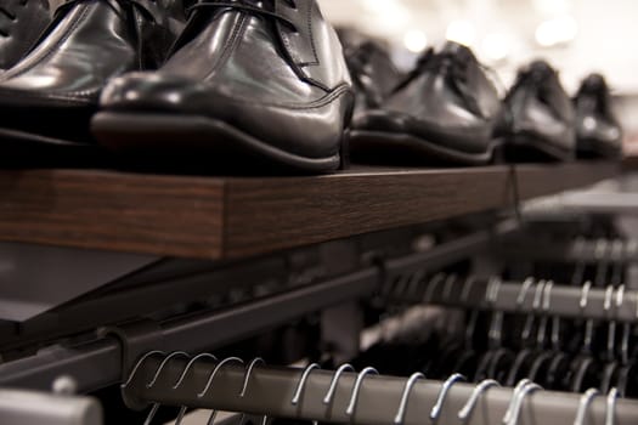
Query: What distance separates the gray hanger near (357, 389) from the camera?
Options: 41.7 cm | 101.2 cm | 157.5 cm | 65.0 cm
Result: 101.2 cm
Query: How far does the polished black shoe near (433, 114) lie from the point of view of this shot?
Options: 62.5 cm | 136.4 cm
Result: 136.4 cm
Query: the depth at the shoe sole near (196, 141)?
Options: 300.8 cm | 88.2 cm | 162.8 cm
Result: 88.2 cm
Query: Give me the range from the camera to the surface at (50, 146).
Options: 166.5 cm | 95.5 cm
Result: 95.5 cm
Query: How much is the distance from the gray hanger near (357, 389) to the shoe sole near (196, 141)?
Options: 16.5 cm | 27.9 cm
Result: 27.9 cm
